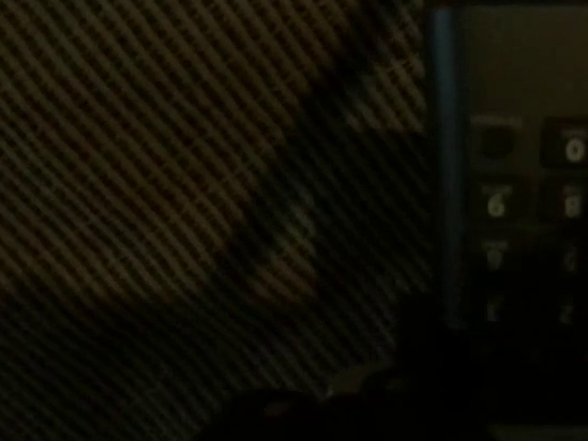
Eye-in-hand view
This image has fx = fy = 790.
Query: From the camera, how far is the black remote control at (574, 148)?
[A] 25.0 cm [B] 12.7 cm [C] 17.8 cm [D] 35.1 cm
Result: [B] 12.7 cm
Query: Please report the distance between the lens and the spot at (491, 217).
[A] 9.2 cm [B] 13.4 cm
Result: [B] 13.4 cm
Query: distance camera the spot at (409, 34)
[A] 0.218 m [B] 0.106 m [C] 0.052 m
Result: [A] 0.218 m
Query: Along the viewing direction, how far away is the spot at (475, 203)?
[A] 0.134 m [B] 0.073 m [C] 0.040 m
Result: [A] 0.134 m
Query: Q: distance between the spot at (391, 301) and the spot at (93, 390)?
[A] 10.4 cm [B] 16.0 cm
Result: [A] 10.4 cm
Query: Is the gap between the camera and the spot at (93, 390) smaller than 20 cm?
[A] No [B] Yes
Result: [A] No
